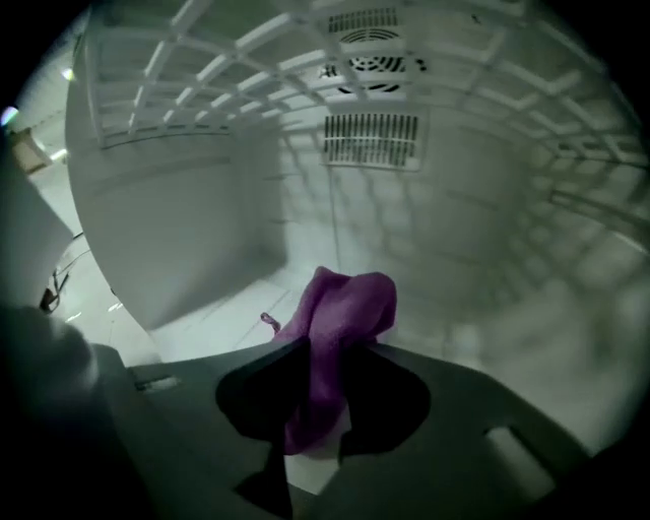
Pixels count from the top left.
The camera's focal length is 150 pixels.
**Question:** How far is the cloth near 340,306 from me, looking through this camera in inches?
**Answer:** Approx. 3.8 inches

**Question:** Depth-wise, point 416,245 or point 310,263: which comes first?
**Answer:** Point 416,245

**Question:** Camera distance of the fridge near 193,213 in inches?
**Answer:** Approx. 5.7 inches

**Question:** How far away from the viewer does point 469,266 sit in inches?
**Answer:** Approx. 4.9 inches

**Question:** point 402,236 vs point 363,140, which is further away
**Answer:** Point 402,236

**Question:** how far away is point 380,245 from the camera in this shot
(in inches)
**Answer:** Approx. 6.3 inches

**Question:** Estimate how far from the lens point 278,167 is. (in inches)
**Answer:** Approx. 6.5 inches

